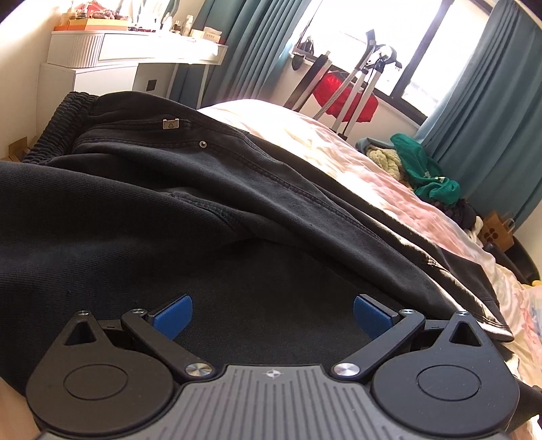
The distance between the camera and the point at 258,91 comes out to 161.8 centimetres.
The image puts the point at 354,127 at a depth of 166.5 centimetres.
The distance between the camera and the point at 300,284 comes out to 22.3 centimetres.
